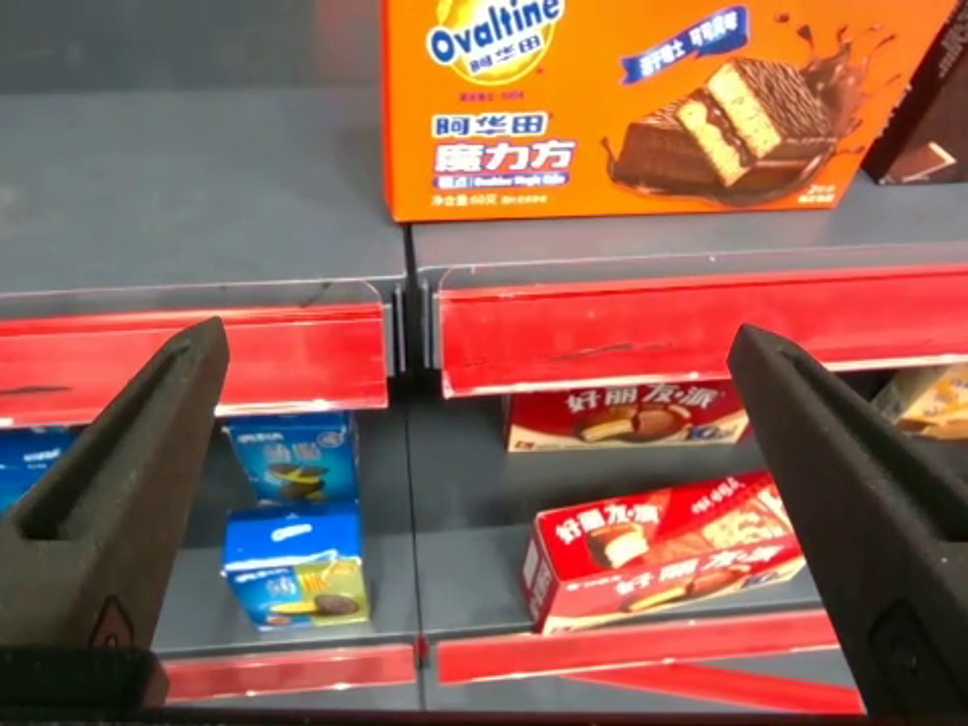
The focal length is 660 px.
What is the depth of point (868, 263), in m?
0.244
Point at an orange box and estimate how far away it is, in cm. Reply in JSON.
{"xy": [616, 107], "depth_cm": 21.7}
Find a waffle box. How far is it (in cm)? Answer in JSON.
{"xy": [634, 555], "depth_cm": 48.3}
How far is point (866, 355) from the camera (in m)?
0.252
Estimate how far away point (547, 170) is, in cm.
23.4
